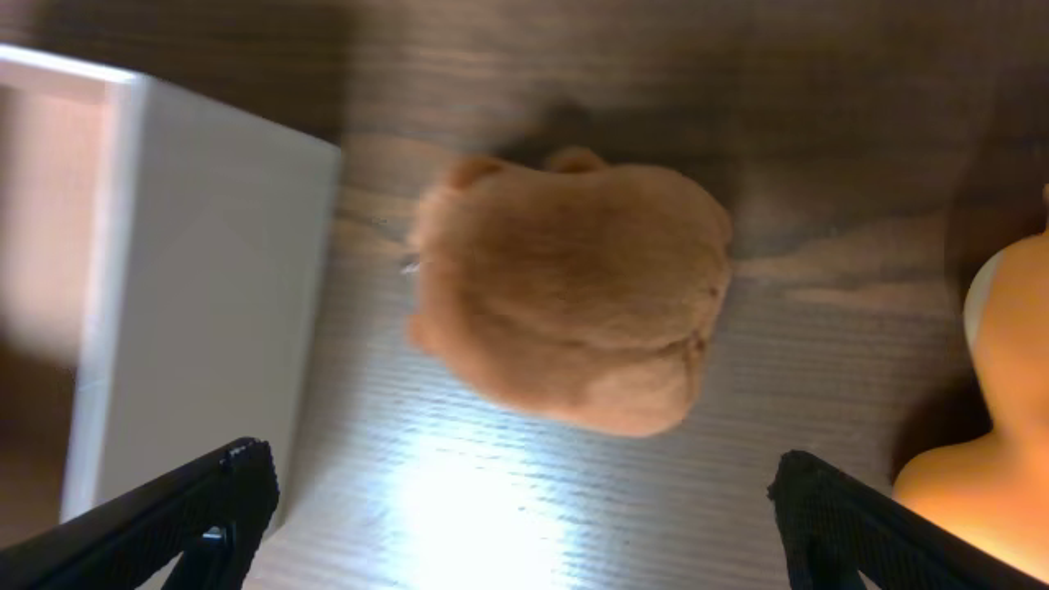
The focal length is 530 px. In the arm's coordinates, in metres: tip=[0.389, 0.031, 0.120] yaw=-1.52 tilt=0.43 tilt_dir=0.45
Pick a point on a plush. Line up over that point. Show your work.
Plush: at (530, 231)
Where the gripper would land: (576, 365)
Error right in the picture ≈ -0.009 m
Error up in the picture ≈ 0.052 m
Picture right, in the arm's axes = (cos(yaw), sin(yaw)) = (cos(-1.52), sin(-1.52)) = (0.051, -0.999)
Picture up, in the arm's axes = (-sin(yaw), cos(yaw)) = (0.999, 0.051)
Move = error right × picture right + error up × picture up = -0.009 × (0.051, -0.999) + 0.052 × (0.999, 0.051) = (0.051, 0.012) m
New position = tip + move = (0.389, 0.031) + (0.051, 0.012) = (0.440, 0.043) m
Distance to move = √(0.051² + 0.012²) = 0.052 m
Lined up to begin with (within 0.02 m)? 0.052 ≥ 0.02, so no
